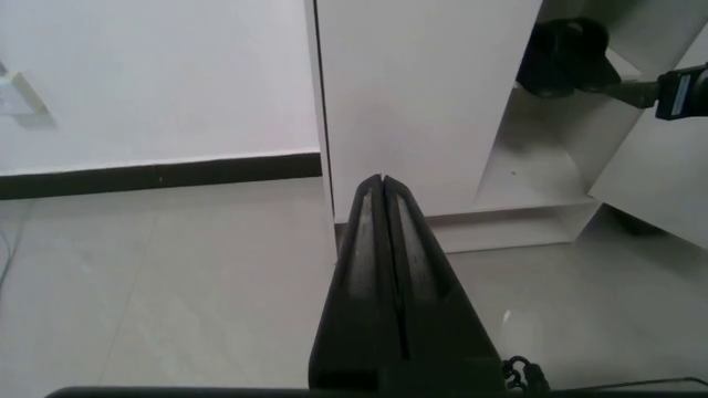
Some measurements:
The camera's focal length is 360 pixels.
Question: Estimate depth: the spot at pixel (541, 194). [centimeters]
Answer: 51.9 cm

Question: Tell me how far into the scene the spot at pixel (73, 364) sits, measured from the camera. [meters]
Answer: 0.485 m

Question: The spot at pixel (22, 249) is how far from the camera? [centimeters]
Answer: 59.7 cm

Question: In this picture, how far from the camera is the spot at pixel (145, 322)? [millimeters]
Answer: 520 mm

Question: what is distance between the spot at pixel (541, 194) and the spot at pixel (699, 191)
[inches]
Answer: 6.6 in

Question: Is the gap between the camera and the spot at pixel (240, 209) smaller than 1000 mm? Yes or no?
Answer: yes

